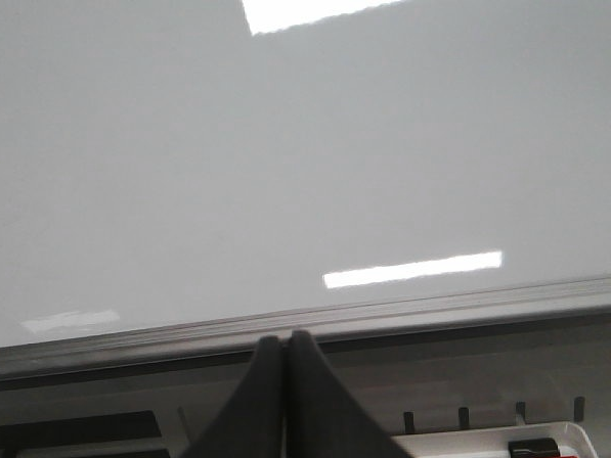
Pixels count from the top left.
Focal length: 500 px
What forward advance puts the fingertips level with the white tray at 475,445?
around 19.5 centimeters
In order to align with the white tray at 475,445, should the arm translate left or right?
right
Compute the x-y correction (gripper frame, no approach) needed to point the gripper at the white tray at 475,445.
14.1 centimeters right, then 20.6 centimeters down
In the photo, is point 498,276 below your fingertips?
no
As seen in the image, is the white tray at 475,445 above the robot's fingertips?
no
